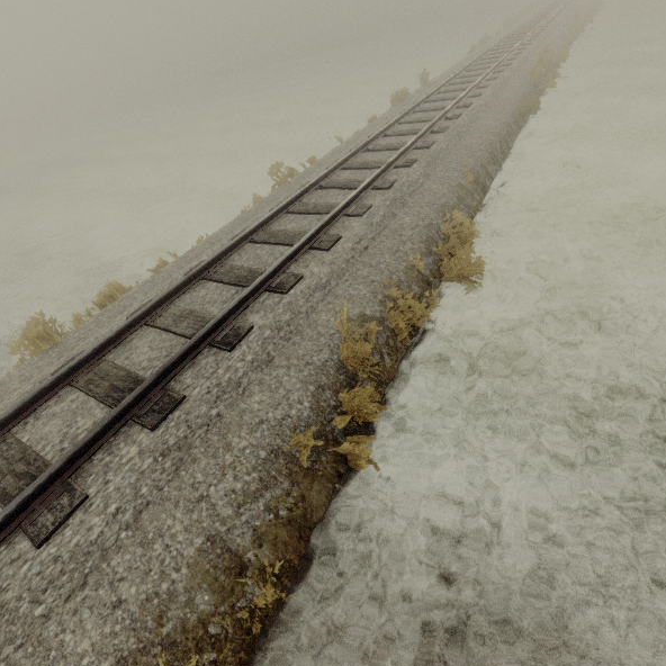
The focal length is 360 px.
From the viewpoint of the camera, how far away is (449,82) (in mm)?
16254

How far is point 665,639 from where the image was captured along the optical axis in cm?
283

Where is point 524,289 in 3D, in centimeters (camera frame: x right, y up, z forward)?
(343, 77, 657)

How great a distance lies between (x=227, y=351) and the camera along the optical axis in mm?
5013

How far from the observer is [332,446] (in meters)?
4.18

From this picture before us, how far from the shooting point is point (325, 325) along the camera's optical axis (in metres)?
5.31

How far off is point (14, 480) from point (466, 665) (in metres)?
4.85

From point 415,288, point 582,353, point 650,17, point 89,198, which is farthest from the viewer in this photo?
point 650,17

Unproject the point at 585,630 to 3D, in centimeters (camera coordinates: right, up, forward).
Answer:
(204, -241, 294)

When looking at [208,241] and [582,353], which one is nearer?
[582,353]

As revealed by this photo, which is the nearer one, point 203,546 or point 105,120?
point 203,546

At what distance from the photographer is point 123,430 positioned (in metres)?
4.26

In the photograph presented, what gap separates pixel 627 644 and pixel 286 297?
5204 mm

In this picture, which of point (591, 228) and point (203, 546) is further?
point (591, 228)

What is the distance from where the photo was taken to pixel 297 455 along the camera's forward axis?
3.97 meters

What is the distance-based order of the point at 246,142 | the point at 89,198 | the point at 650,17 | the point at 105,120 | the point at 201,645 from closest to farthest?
the point at 201,645 < the point at 89,198 < the point at 246,142 < the point at 650,17 < the point at 105,120

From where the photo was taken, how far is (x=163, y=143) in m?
25.5

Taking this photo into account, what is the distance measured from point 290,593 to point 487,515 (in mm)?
2108

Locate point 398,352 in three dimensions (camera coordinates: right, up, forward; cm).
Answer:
(96, -29, 533)

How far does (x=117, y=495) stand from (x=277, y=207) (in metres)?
6.55

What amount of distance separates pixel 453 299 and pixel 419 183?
361cm

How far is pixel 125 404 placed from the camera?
425 cm
